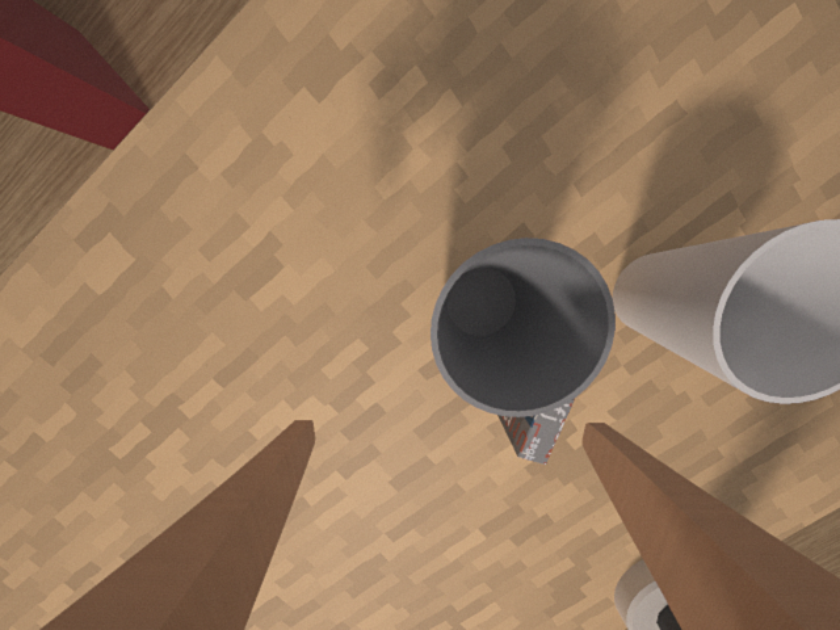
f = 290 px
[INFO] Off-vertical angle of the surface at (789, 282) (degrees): 8
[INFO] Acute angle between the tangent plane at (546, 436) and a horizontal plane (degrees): 0
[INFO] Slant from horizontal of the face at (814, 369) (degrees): 81
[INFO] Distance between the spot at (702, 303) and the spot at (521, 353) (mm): 88
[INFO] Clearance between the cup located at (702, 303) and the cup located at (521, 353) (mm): 47
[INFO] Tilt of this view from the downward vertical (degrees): 11
